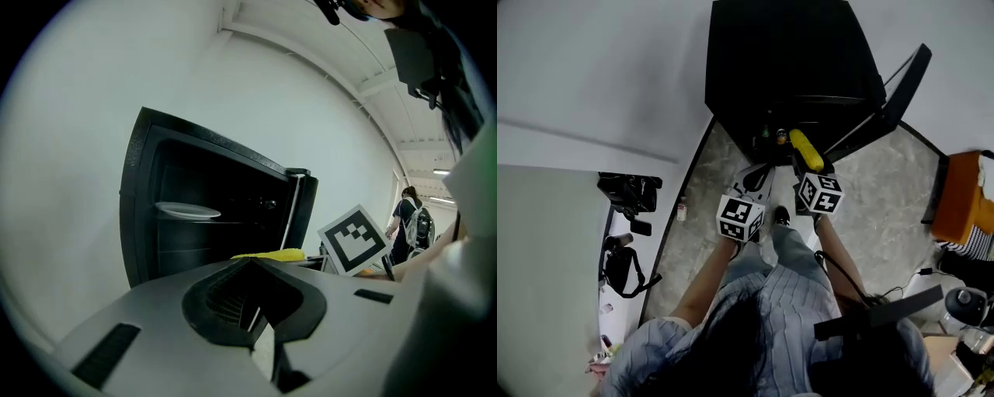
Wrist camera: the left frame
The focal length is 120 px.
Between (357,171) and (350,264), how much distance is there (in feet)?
5.783

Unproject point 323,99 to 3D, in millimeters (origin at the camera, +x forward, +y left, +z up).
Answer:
(943, -846, 1122)

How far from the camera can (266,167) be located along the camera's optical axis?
0.806 feet

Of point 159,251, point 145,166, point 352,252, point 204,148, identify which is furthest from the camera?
point 159,251

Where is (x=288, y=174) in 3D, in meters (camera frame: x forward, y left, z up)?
(0.309, -0.108, 0.066)

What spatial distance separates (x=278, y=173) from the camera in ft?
0.912

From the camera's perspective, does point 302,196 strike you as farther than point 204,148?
Yes

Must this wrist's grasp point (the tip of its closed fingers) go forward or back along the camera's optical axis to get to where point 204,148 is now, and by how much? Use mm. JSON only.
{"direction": "forward", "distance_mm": 49}

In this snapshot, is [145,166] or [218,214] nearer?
[145,166]

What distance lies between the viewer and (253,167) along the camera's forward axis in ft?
0.742

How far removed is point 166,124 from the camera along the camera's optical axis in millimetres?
118

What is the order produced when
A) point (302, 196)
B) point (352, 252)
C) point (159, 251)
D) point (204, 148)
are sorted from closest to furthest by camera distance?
point (352, 252)
point (204, 148)
point (302, 196)
point (159, 251)

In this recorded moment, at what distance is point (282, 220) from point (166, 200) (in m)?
0.404

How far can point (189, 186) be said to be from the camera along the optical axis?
0.415 meters

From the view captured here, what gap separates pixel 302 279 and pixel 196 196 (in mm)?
445

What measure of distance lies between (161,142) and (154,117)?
33 millimetres

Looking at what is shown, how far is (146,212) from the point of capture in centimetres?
12.4

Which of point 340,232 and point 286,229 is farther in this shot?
point 286,229

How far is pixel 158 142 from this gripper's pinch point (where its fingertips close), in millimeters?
174

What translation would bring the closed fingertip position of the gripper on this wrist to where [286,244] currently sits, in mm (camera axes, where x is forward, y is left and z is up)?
(223, -104, -84)

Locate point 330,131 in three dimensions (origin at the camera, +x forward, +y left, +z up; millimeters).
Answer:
(984, -857, 722)

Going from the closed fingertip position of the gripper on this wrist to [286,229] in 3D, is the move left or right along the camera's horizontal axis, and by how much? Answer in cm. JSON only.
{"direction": "right", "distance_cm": 10.2}

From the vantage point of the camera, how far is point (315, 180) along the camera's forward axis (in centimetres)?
29.8

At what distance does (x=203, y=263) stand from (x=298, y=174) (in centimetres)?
56.1

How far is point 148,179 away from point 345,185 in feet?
5.374

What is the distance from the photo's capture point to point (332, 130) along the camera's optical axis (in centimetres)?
99.7

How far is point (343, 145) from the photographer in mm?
1076
